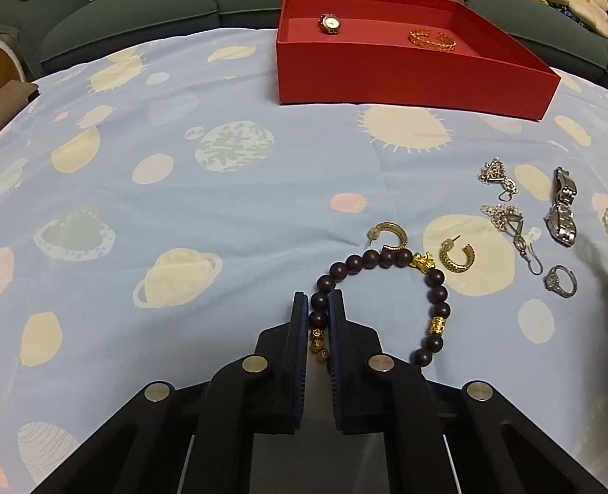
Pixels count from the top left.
Operator: depth of the point at (419, 137)
Roughly is fine.
Robot: approximately 19 cm
Operator: Would you say the point at (356, 271) is behind the point at (269, 408), depth-wise, from the camera's view? Write 1 for yes and 0 for no.
Robot: 1
Operator: Estimate depth: the point at (550, 306). Roughly is fine.
Robot: approximately 12 cm
Operator: What's the z-distance of the point at (138, 120) from the camera? Roughly is fine.
Robot: approximately 22 cm
Operator: Which is closest to the camera between the point at (297, 405) and the point at (430, 24)?
Robot: the point at (297, 405)
